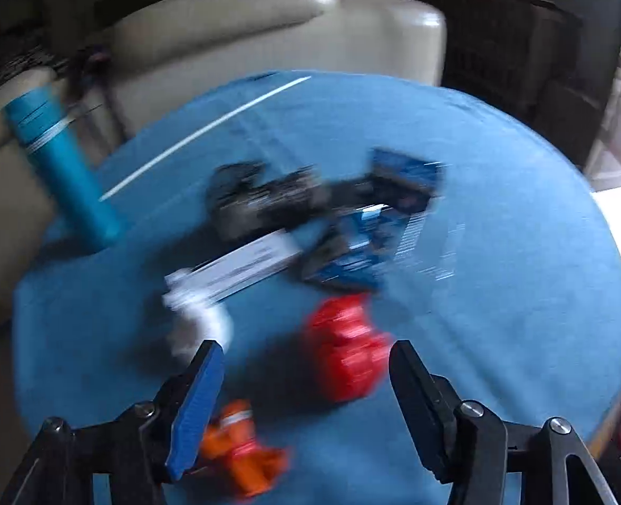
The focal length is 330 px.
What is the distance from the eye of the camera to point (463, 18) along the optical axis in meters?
1.521

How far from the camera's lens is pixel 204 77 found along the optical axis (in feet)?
2.036

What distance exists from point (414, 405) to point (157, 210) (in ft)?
1.307

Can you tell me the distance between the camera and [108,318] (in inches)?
11.27

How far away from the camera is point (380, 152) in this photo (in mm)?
362

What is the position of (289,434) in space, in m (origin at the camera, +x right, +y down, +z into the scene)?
(-0.015, 0.132, 0.210)

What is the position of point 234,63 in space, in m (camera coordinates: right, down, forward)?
(-0.167, -0.427, 0.625)

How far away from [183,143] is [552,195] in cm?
58.5

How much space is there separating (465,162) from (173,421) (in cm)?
45.3

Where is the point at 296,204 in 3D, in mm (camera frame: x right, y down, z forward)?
(-14, -48, 323)

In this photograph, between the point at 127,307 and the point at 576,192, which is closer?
the point at 127,307

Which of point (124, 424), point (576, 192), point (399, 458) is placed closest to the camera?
point (124, 424)

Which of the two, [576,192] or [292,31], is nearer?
[576,192]

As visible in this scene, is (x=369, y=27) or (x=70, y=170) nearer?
(x=70, y=170)

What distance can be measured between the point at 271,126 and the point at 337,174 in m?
0.180

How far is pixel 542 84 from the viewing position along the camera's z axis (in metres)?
1.386

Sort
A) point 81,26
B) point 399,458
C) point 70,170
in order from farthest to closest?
1. point 81,26
2. point 70,170
3. point 399,458

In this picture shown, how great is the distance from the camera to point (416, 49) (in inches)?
28.54

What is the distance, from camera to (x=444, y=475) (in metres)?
0.060

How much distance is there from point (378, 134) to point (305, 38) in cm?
38.2

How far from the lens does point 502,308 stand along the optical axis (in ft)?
0.849

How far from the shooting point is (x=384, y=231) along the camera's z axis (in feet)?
1.029

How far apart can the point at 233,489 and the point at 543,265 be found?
35.8 centimetres
